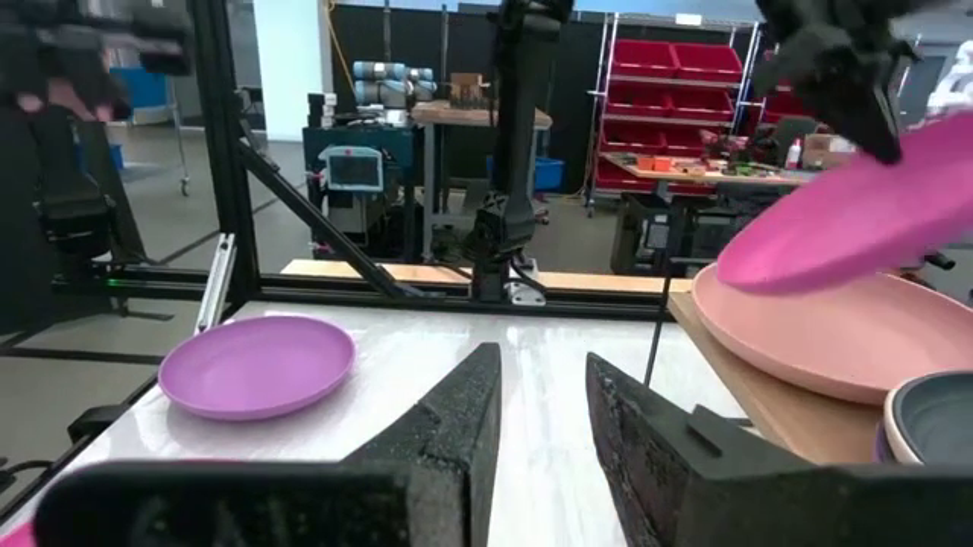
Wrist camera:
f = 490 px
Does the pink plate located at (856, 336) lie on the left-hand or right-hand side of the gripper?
right
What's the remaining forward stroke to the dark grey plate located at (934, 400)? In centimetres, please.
11
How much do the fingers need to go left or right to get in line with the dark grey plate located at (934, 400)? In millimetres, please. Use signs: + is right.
208
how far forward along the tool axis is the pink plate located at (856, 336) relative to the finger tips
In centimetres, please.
25
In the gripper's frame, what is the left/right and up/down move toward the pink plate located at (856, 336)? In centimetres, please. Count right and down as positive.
[28, 12]
